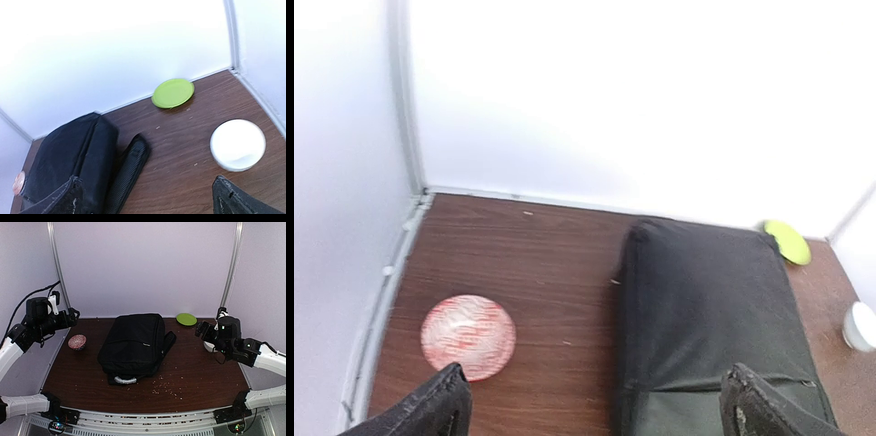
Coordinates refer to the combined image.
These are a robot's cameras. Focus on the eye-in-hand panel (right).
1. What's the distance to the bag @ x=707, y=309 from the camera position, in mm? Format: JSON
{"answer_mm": 350}
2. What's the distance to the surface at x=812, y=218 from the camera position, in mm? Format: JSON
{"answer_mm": 730}
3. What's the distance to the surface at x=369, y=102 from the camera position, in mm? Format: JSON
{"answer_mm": 349}
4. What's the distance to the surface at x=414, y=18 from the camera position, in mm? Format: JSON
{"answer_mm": 358}
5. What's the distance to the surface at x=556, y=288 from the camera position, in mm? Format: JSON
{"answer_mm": 488}
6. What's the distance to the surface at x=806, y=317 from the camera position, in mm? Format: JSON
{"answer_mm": 550}
